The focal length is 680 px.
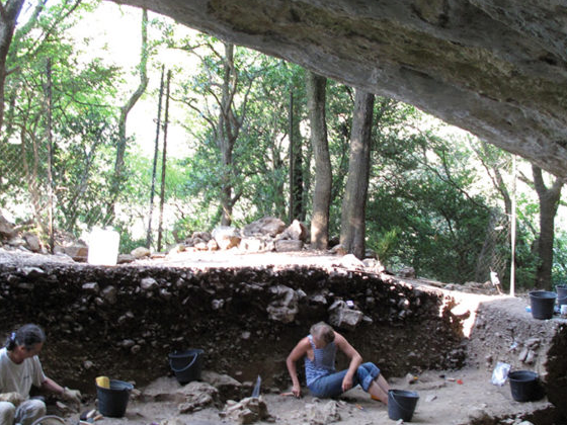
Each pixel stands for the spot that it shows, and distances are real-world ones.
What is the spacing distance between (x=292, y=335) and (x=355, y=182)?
111 inches

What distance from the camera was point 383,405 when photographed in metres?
6.71

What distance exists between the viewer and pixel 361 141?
9.32 m

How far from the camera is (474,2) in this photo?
8.68ft

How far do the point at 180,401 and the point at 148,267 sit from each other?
4.24ft

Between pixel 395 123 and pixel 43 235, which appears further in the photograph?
pixel 395 123

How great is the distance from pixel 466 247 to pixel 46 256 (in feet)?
26.9

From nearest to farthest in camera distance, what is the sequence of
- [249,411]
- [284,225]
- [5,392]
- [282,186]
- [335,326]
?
[5,392] < [249,411] < [335,326] < [284,225] < [282,186]

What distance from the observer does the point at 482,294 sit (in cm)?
892

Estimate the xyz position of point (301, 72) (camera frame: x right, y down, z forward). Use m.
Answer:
(0.31, -2.43, 11.67)

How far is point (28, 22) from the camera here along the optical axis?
9.33 m

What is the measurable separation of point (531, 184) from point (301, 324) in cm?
726

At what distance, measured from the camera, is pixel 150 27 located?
42.9ft

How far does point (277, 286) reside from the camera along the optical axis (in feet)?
23.7

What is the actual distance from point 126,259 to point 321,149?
337cm

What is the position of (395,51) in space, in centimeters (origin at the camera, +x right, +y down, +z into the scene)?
(58, -84, 351)

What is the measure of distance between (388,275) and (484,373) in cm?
152

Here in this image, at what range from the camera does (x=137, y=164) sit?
1564cm

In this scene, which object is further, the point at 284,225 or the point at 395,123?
the point at 395,123

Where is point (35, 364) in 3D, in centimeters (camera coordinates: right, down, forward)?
(-183, 112, 514)

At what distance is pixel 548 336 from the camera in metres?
7.32

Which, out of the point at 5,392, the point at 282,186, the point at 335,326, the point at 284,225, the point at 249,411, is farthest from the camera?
the point at 282,186

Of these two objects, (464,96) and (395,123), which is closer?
(464,96)
